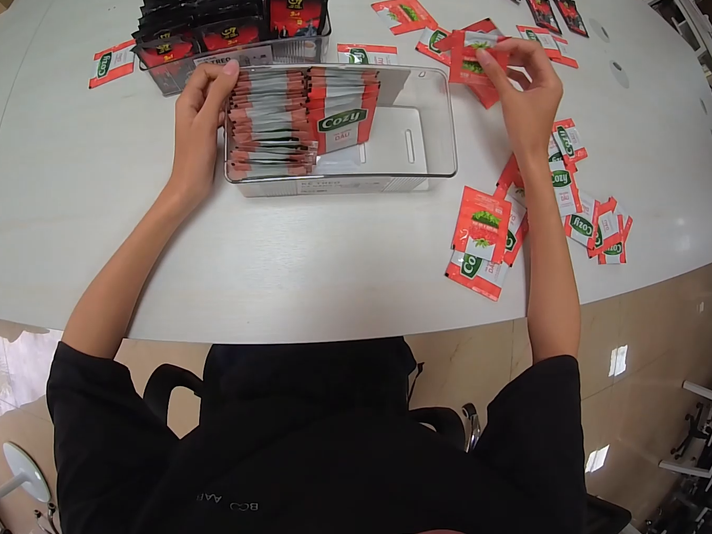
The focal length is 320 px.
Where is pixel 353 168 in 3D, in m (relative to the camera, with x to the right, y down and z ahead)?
(-0.002, -0.104, 0.332)

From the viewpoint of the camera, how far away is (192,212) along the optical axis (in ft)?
0.960

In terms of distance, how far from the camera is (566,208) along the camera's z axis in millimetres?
368

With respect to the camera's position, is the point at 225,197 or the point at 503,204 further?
the point at 503,204

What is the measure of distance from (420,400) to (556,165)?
3.191 feet

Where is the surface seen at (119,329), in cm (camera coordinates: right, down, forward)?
(-24.3, 7.2, 26.7)

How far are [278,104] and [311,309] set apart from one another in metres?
0.198

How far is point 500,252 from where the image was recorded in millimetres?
349

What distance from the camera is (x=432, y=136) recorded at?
1.129 feet

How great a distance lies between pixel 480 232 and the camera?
346mm

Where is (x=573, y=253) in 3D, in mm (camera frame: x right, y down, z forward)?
(312, -12, 386)

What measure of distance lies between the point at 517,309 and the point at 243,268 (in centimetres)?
32.0

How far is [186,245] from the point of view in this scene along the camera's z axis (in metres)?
0.299

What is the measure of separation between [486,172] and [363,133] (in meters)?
0.159

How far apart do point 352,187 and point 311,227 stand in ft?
0.199

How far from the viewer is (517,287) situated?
0.360 m

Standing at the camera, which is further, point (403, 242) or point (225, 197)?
point (403, 242)

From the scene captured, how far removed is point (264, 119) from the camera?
24.6cm

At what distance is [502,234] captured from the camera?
347mm

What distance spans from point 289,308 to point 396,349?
0.357 meters
